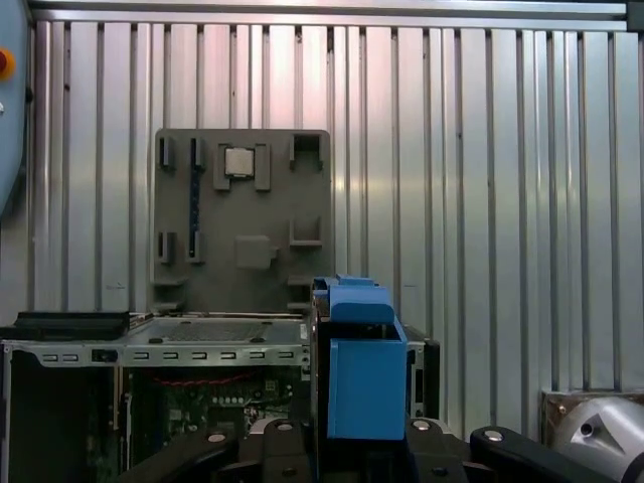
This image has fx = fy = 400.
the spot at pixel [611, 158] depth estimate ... 0.505 m
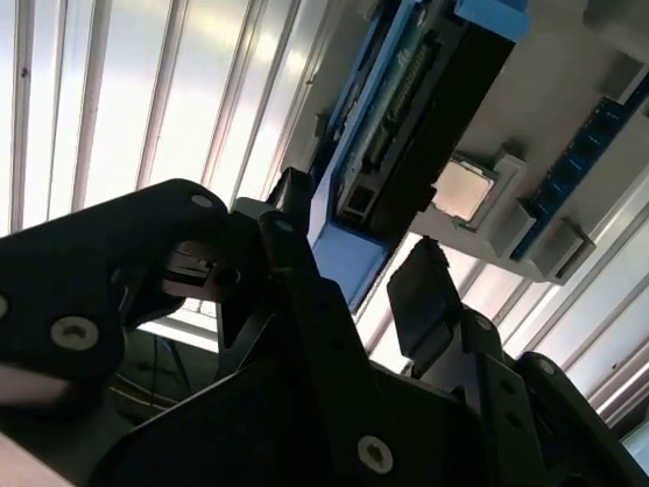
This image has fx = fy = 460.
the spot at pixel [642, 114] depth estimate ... 0.267 m
